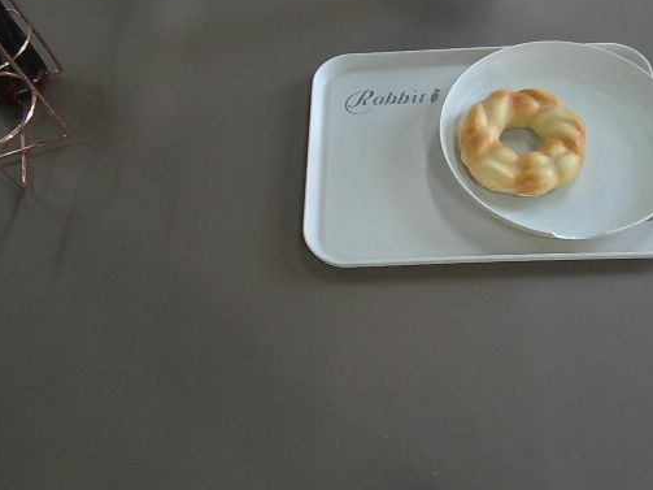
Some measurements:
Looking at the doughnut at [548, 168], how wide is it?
Approximately 10.0 cm.
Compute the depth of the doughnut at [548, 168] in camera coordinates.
Approximately 47.0 cm.
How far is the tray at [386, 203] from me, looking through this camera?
Approximately 49.7 cm.
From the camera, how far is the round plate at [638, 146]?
Approximately 50.3 cm.
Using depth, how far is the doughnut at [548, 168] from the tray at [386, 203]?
Approximately 13.2 cm.
